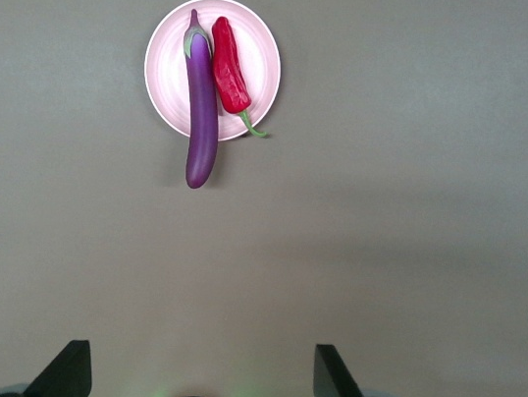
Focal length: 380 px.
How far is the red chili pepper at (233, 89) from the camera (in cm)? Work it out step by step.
Actual size ≈ 15.0 cm
Edges: (213, 24), (246, 127)
Apparent size = √((246 − 213)² + (127 − 24)²) = 108 px
Depth = focal length × actual size / apparent size = 380 × 15.0 / 108 = 52.8 cm
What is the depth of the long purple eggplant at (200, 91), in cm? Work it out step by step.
Actual size ≈ 22.6 cm
Edges: (200, 24), (202, 184)
Apparent size = √((202 − 200)² + (184 − 24)²) = 160 px
Depth = focal length × actual size / apparent size = 380 × 22.6 / 160 = 53.7 cm
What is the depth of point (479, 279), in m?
0.65
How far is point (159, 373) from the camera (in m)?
0.71
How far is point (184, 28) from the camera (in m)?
0.55
